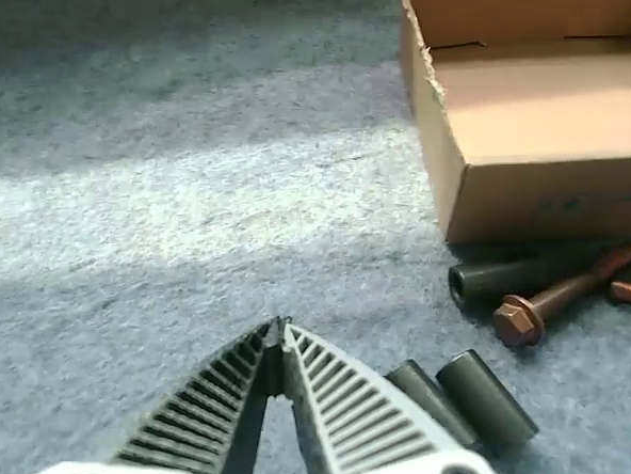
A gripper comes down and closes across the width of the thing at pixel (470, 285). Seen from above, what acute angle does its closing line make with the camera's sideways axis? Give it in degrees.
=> 85 degrees
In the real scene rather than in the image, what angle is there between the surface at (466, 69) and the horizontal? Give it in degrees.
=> 0 degrees
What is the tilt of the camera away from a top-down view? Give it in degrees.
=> 36 degrees
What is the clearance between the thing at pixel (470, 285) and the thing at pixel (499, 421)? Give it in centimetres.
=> 2.3 cm
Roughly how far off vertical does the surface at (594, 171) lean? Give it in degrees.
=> 0 degrees
